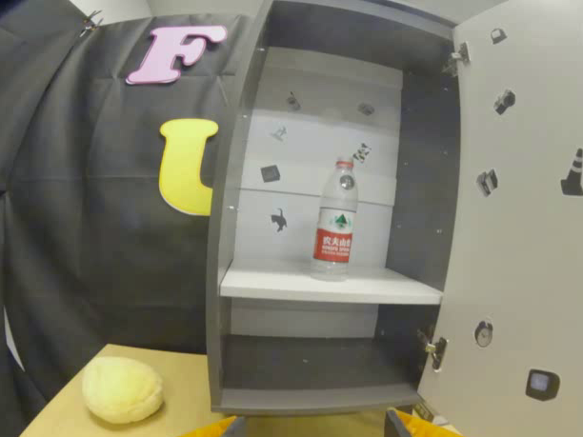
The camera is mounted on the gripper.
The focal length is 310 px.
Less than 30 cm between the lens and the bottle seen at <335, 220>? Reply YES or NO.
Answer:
NO
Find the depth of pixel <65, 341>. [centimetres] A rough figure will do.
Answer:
70
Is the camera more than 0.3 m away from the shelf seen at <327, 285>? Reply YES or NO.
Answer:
YES
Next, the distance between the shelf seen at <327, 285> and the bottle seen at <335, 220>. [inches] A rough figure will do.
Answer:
5
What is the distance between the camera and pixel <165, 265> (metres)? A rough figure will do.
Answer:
0.78
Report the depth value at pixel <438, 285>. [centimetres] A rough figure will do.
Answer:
47
